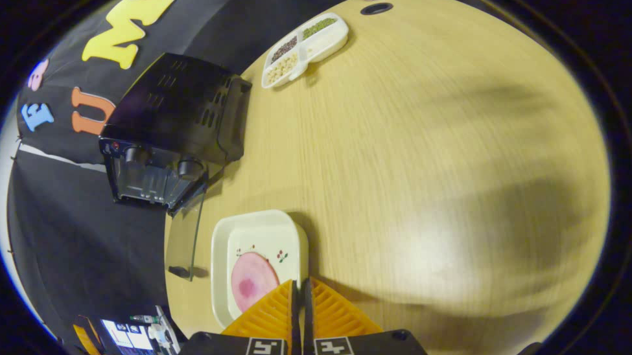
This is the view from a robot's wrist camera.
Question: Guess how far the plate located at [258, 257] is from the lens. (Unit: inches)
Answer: 6.9 in

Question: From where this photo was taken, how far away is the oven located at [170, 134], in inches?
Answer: 8.2 in

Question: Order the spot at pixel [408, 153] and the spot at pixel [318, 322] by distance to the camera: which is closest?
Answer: The spot at pixel [318, 322]

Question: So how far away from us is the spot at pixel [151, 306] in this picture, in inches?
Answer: 30.3 in

